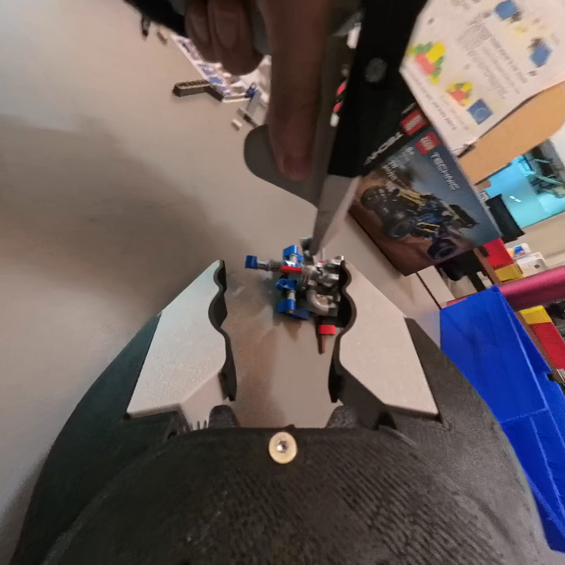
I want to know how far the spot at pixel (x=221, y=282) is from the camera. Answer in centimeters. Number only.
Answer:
12.0
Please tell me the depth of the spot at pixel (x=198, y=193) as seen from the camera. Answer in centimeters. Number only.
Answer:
18.7
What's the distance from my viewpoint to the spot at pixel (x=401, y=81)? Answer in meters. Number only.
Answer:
0.268
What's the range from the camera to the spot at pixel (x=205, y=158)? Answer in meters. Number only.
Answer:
0.208
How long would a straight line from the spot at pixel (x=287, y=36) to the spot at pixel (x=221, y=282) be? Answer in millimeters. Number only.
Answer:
96
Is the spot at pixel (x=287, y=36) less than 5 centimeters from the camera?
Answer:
no
